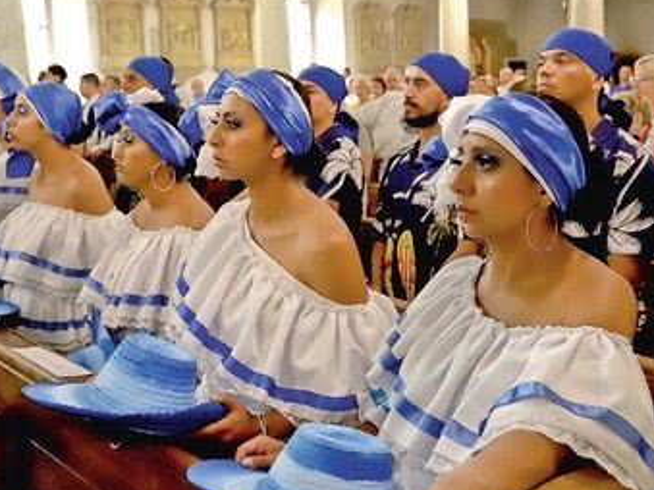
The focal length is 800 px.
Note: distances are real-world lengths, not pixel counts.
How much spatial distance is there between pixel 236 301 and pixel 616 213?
123cm

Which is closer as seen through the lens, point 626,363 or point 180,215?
point 626,363

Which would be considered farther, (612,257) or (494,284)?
(612,257)

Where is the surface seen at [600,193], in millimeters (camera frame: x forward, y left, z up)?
(2423, -834, 156)

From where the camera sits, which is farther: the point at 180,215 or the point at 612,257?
the point at 180,215

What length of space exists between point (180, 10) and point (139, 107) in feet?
39.5

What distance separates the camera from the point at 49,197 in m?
3.53

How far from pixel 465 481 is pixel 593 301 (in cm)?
48

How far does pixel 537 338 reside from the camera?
1509mm

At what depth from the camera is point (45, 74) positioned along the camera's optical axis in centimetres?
940

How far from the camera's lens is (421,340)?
5.66ft

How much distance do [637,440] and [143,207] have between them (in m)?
2.26

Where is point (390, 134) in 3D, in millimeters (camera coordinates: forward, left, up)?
(5719, -457, 795)

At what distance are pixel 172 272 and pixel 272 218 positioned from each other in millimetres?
681

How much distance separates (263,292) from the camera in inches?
84.9

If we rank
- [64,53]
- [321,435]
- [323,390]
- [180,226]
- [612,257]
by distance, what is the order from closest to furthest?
[321,435], [323,390], [612,257], [180,226], [64,53]

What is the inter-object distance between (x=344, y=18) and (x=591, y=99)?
14.3m

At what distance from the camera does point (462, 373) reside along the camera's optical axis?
1589 mm

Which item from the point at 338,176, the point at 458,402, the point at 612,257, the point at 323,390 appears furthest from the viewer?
the point at 338,176

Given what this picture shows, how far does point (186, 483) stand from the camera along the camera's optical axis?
1749 mm

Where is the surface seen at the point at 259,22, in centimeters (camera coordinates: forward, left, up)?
(1080, 91, 302)

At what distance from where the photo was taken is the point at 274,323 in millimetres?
2128

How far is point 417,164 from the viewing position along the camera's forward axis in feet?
11.8
